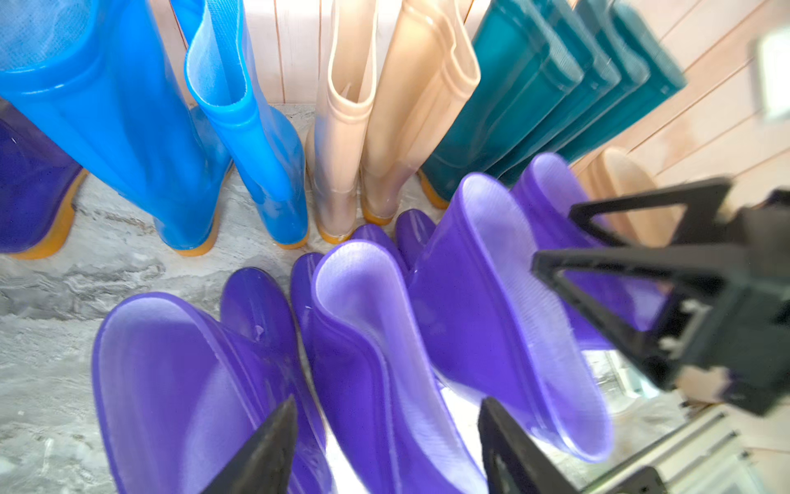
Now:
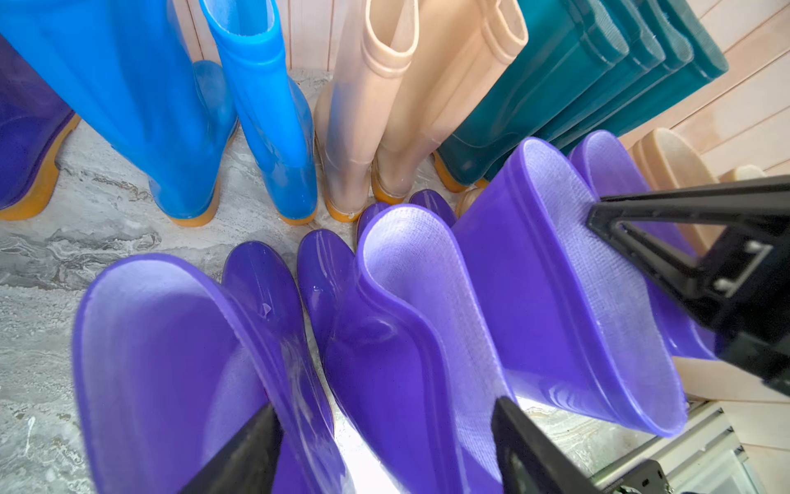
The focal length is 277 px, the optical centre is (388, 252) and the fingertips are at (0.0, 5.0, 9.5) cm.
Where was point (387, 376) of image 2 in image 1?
[350, 391]
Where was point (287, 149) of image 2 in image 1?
[272, 186]
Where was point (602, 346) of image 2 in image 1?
[535, 371]
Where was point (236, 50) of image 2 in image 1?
[217, 117]
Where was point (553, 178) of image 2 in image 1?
[494, 211]
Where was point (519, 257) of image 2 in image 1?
[470, 278]
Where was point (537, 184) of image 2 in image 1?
[476, 219]
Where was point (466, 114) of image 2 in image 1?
[435, 144]
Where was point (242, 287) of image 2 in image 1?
[238, 310]
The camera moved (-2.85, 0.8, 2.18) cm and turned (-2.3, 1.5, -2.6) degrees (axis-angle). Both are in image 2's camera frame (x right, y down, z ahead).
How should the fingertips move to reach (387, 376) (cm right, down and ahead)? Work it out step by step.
Match in image 1: (350, 391)
Lens distortion: small
Without the rotation = (350, 391) rotated by (2.3, -1.5, 2.6) degrees = (337, 376)
Parallax in x = 337 − 387 = -50 px
Pixels from centre = 337 − 388 = -51 px
Depth = (focal length × move right − pixels from centre × move ahead) / parallax = (277 × (-2.85) − (-51) × 2.18) / (-50) = (-789.45 − (-111.18)) / (-50) = -678.27 / (-50) = 13.6 cm
Right of the camera ≈ 0.0 cm
Down from the camera ≈ 5.7 cm
From the fingertips = (right, down, depth) − fingertips = (0.0, 5.7, 13.6) − (0.0, 5.0, 9.5) = (0.0, 0.7, 4.1) cm
Would the fingertips close on that exact spot? no
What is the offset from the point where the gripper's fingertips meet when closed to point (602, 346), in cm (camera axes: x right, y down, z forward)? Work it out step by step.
Match in image 1: (535, 371)
Lens distortion: small
Without the rotation = (535, 371) rotated by (2.3, -1.5, 2.6) degrees = (518, 363)
Parallax in x = 518 − 602 = -84 px
Pixels from centre = 518 − 388 = 130 px
Depth = (focal length × move right − pixels from centre × move ahead) / parallax = (277 × (-2.85) − 130 × 2.18) / (-84) = (-789.45 − 283.4) / (-84) = -1072.85 / (-84) = 12.8 cm
Right of the camera ≈ 10.0 cm
Down from the camera ≈ 4.0 cm
From the fingertips = (right, down, depth) − fingertips = (10.0, 4.0, 12.8) − (0.0, 5.0, 9.5) = (10.0, -1.0, 3.3) cm
Would the fingertips close on that exact spot? no
